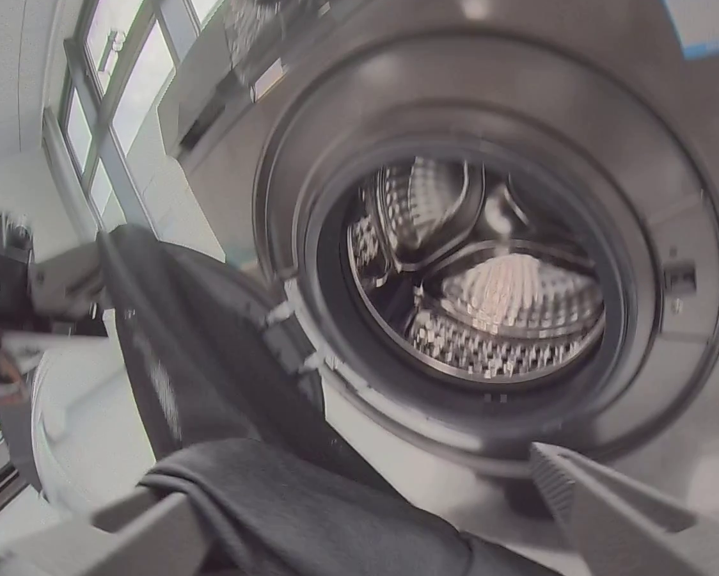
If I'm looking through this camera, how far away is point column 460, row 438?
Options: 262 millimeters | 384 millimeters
384 millimeters
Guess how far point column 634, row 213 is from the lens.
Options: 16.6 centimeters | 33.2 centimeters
16.6 centimeters
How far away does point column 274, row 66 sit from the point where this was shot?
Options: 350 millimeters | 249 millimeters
249 millimeters
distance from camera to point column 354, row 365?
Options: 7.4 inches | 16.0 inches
16.0 inches
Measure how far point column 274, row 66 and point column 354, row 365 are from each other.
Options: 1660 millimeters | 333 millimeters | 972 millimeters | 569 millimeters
333 millimeters
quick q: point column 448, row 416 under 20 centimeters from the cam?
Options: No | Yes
No
